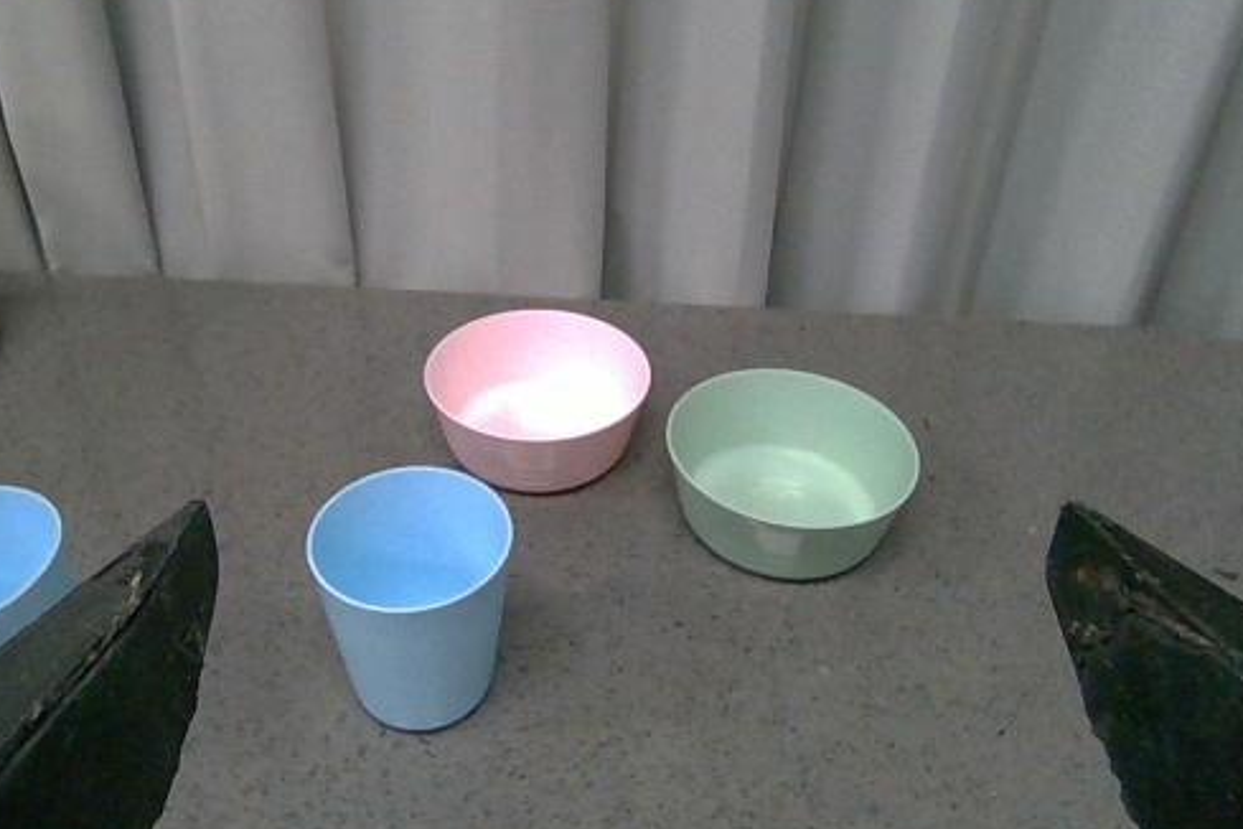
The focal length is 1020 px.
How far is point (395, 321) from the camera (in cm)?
66.9
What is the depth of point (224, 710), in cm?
41.0
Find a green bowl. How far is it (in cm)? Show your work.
Pixel: (796, 469)
Edge pixels: (677, 474), (916, 474)
Size in the image = 916 - 677 = 239 px
True size: about 11.5 cm
Distance from the camera = focal length * true size / size in the image = 1020 * 11.5 / 239 = 49.1 cm
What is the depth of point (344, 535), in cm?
40.6
